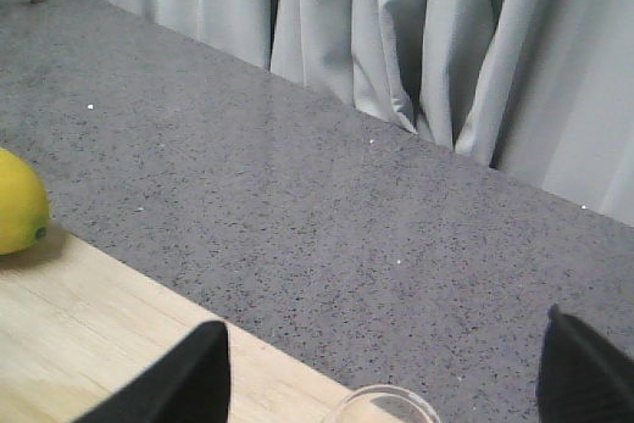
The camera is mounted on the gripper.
gripper to the lemon: go left or go right? Left
How far ahead along the tool axis is the lemon from the TCP? Report lengths in millimeters. 233 mm
